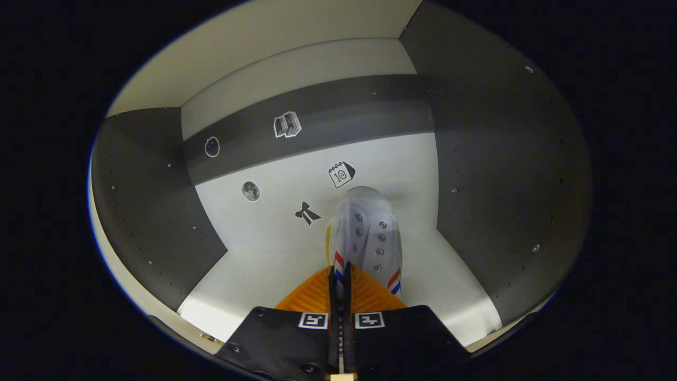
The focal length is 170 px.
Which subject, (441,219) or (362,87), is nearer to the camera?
(362,87)

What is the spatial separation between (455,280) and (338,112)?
319 mm

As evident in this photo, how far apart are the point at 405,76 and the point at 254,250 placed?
1.594 ft

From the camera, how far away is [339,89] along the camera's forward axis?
0.212 meters

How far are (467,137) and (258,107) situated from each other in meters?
0.309

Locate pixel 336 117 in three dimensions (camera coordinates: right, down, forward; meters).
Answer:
(-0.004, -0.129, 0.229)

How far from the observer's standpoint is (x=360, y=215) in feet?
0.522

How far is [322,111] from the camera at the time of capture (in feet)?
0.744

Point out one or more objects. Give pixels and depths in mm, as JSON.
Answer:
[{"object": "white shoe", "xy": [367, 238], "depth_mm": 152}]

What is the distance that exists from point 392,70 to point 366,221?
264mm

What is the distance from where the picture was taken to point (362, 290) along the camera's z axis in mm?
97

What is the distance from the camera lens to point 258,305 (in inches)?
7.00

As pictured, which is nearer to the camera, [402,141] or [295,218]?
[402,141]

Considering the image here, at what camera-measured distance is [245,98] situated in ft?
0.710

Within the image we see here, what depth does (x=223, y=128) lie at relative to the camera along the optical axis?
23.5 centimetres

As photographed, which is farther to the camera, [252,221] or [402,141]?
[252,221]

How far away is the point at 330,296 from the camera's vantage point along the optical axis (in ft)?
0.297

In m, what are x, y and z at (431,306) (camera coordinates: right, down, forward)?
(0.110, 0.150, 0.134)
